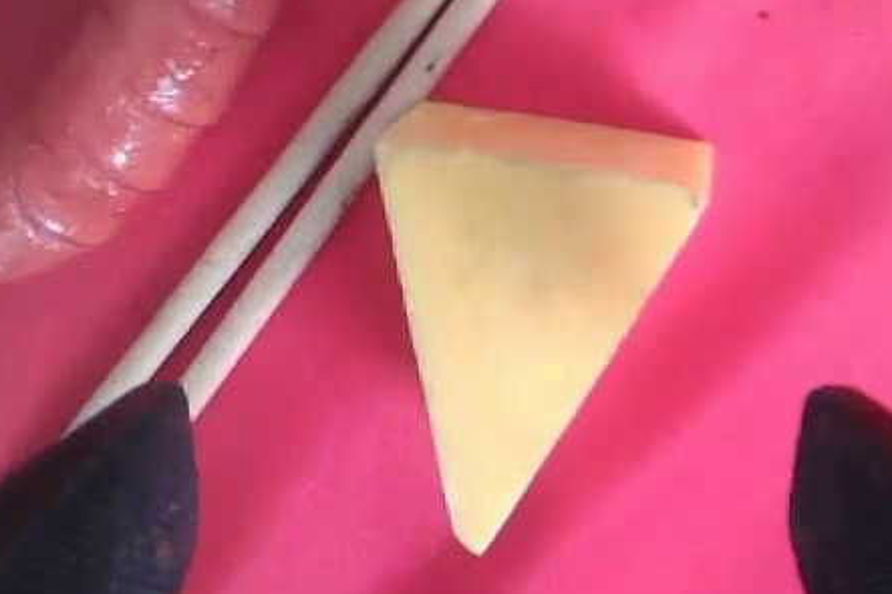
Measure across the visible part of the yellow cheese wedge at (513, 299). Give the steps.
Physical size ~ 3.9 cm
Endpoints: (389, 222), (609, 360)
Apparent size = sqrt((609 - 389)**2 + (360 - 222)**2) = 260 px
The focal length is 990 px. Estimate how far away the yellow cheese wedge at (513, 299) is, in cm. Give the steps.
Distance = focal length * physical size / apparent size = 990 * 3.9 / 260 = 14.8 cm
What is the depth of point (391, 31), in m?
0.178
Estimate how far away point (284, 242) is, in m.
0.191
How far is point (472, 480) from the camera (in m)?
0.155
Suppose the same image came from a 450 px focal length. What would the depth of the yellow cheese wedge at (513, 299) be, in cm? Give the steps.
Distance = focal length * physical size / apparent size = 450 * 3.9 / 260 = 6.8 cm
